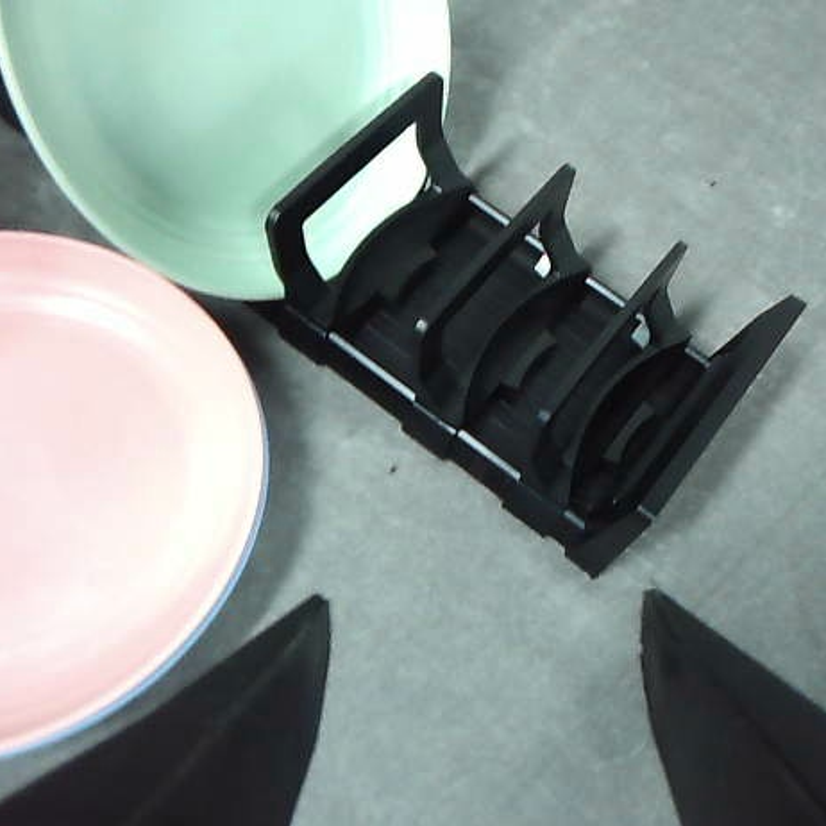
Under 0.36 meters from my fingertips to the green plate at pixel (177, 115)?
yes

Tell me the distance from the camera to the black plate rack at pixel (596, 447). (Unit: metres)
~0.347 meters

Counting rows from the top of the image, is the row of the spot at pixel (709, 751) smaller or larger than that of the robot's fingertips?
larger

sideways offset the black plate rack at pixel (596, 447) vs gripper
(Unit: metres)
right: 0.048 meters

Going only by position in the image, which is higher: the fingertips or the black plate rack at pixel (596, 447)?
the black plate rack at pixel (596, 447)

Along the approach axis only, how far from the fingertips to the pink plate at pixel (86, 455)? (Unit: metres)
~0.198 meters

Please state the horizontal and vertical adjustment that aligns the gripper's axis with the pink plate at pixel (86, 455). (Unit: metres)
left: 0.162 meters / down: 0.057 meters

